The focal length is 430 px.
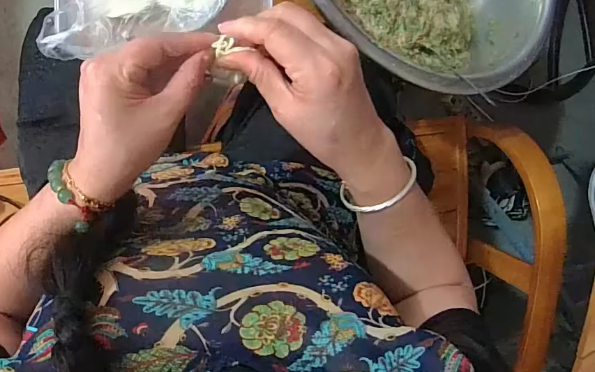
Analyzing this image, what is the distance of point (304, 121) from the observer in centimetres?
27.8

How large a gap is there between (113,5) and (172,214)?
249 mm

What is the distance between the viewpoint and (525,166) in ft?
2.024

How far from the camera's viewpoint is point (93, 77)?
9.12 inches

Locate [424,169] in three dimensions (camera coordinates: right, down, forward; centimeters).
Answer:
(21.0, -2.4, 68.4)

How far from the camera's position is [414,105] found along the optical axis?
116.2 centimetres

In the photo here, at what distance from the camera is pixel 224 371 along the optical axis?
0.680ft

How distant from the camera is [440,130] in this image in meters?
0.745

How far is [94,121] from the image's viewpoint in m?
0.240

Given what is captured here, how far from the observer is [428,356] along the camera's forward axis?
0.803 feet

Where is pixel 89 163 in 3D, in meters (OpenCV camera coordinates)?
(-0.132, -0.014, 0.252)

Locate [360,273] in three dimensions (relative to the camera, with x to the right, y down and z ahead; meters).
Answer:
(0.048, 0.063, 0.309)

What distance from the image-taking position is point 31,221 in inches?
10.48
